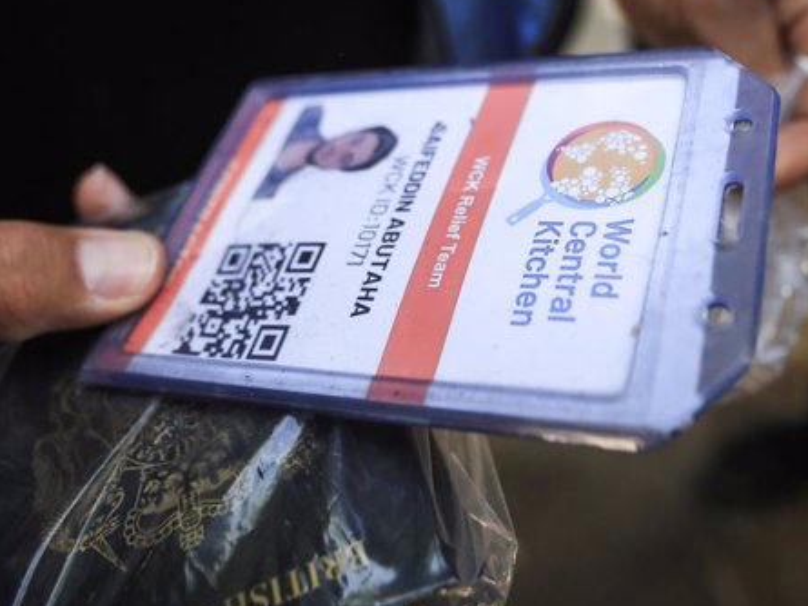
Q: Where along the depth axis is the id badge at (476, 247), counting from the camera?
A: Roughly 22.0cm.
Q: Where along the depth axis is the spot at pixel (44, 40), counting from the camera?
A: Roughly 32.2cm.
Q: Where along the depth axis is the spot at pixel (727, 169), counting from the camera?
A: Roughly 21.0cm.
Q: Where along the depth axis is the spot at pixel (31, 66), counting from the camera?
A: Roughly 32.2cm.
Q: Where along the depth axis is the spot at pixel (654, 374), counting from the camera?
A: Roughly 19.0cm.
